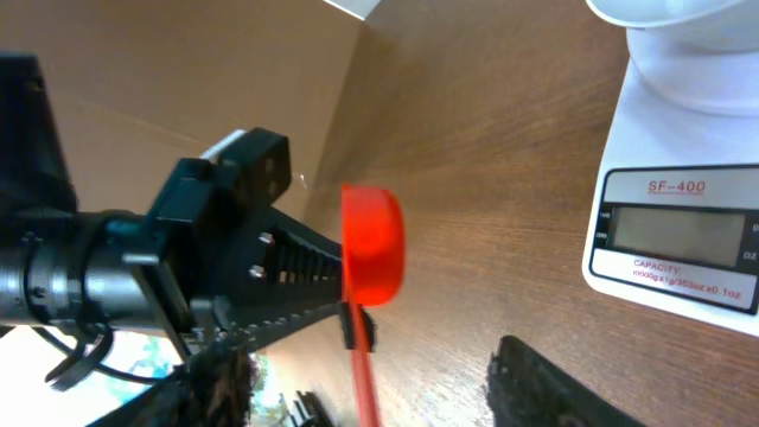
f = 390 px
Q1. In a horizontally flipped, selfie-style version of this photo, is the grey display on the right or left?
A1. Left

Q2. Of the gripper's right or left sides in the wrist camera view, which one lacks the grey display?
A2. Left

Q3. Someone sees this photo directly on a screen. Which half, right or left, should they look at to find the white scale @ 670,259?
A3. Right

